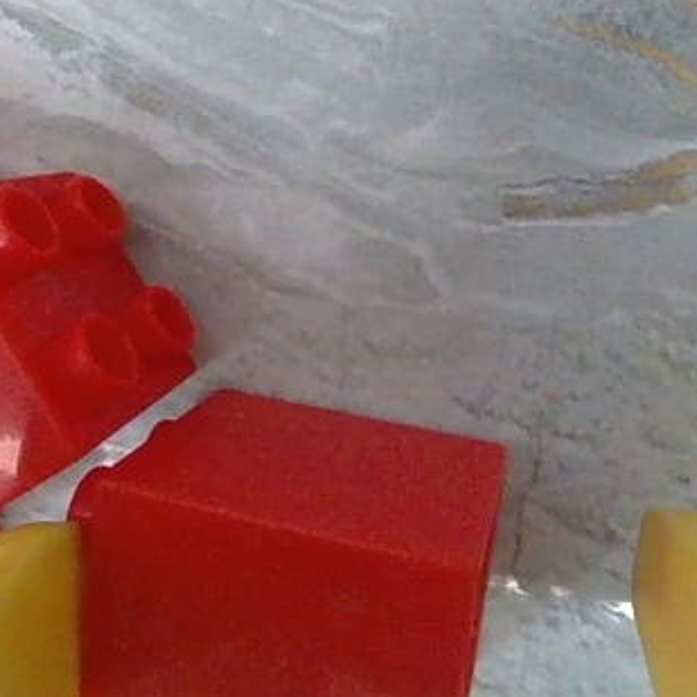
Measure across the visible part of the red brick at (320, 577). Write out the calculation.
True size ≈ 4.1 cm
Edge pixels: (82, 577), (488, 577)
Size in the image = 488 - 82 = 406 px
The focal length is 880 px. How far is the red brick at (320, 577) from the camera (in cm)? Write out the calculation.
Depth = focal length * true size / size in the image = 880 * 4.1 / 406 = 8.9 cm
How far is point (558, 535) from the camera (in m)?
0.109
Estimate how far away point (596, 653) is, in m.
0.110
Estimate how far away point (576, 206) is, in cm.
10.4
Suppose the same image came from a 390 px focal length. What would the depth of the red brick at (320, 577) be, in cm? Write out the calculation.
Depth = focal length * true size / size in the image = 390 * 4.1 / 406 = 3.9 cm
